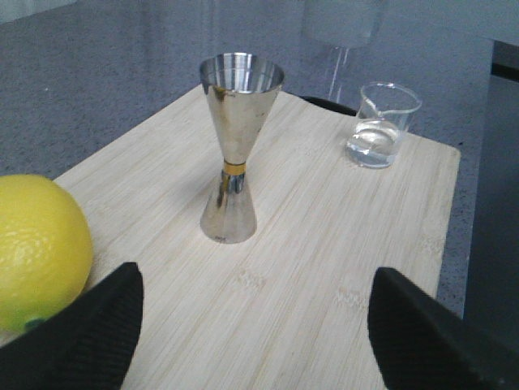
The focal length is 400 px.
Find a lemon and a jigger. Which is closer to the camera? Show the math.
Lemon: pixel (45, 241), depth ≈ 19.2 cm
Jigger: pixel (242, 83), depth ≈ 23.1 cm
Depths: 19.2 < 23.1
Closer: lemon
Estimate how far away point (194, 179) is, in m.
0.317
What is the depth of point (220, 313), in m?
0.231
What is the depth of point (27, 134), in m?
0.358
